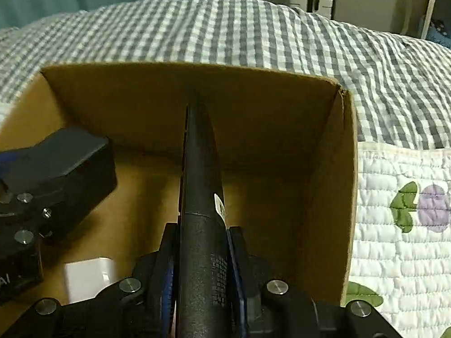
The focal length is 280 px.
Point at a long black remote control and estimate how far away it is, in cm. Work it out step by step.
Position in the image: (201, 219)
Endpoints: (178, 239), (226, 239)
Span in pixels = 226 − 178 = 48 px
Real span ≈ 1.8 cm
Depth = focal length × real span / span in pixels = 280 × 1.8 / 48 = 10.5 cm
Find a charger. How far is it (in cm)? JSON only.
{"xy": [89, 279], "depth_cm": 18.0}
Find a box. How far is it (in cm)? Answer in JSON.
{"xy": [348, 174], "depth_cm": 11.5}
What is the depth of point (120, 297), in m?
0.070
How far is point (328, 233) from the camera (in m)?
0.124
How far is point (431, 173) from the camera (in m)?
0.193
